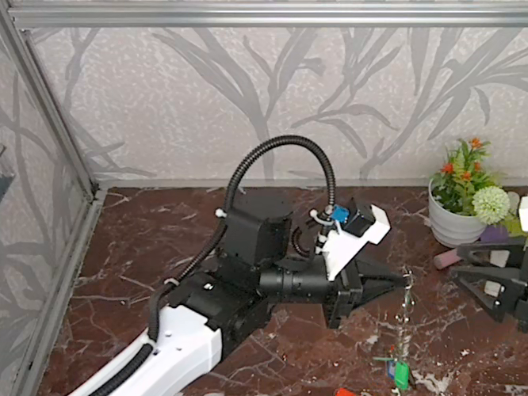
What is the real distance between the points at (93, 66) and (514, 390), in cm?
93.0
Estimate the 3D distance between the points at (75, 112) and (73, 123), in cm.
2.8
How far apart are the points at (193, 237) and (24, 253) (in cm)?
29.7
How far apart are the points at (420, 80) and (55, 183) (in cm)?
75.1
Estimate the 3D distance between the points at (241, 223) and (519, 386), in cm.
59.1
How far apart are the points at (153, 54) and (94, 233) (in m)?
0.37
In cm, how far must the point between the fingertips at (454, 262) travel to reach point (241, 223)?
25.6
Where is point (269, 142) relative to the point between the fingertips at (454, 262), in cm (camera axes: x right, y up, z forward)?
-20.4, 12.5, -10.0
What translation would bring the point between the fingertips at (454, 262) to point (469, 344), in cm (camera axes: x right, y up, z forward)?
8.7, -15.5, 31.5
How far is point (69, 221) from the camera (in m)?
1.23
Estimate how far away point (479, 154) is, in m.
1.03
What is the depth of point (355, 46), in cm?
104.5
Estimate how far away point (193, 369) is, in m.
0.55
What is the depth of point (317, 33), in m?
1.02
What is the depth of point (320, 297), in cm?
66.7
